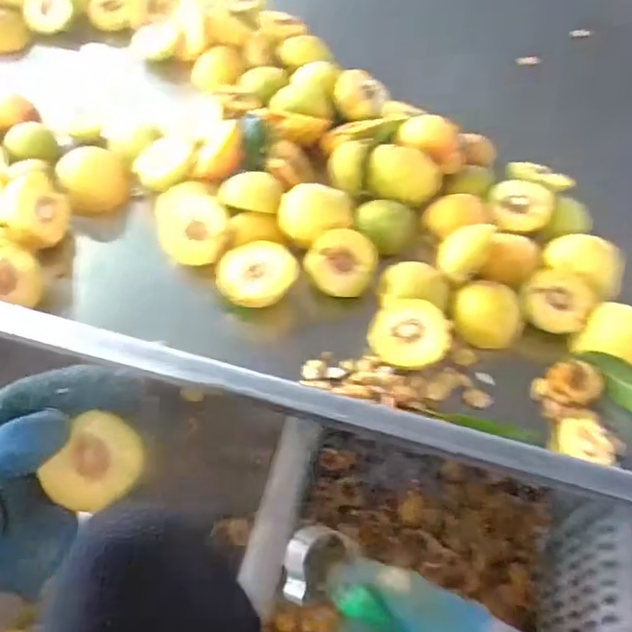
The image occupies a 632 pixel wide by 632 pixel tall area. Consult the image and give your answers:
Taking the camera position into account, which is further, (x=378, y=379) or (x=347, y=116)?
(x=347, y=116)

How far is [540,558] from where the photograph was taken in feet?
2.557

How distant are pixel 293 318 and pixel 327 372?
0.328ft

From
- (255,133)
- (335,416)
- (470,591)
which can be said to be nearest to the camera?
(335,416)

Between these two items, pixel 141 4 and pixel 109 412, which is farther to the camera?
pixel 141 4

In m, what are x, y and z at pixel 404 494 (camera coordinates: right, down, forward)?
(0.123, 0.247, 0.812)

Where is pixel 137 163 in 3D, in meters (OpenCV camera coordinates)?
(-0.176, -0.150, 0.583)

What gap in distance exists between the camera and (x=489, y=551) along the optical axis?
74.7 cm

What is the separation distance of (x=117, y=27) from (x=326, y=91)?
297 mm

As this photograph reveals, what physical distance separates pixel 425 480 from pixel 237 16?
0.641 m

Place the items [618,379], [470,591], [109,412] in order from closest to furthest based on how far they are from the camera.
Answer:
[109,412] → [618,379] → [470,591]

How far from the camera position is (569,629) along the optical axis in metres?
0.619

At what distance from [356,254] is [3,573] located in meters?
0.356

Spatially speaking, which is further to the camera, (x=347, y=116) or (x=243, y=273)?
(x=347, y=116)

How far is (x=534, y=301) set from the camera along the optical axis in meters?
0.507

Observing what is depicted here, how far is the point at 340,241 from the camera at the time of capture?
1.707 ft

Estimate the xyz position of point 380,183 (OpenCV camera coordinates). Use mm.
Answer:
(61, -125, 571)

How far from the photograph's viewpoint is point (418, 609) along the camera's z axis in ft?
0.914

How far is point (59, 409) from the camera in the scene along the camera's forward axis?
31.5 centimetres

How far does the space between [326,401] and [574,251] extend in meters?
0.264

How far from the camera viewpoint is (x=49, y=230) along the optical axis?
52.7 centimetres

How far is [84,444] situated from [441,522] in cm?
60.2

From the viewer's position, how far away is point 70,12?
2.428ft
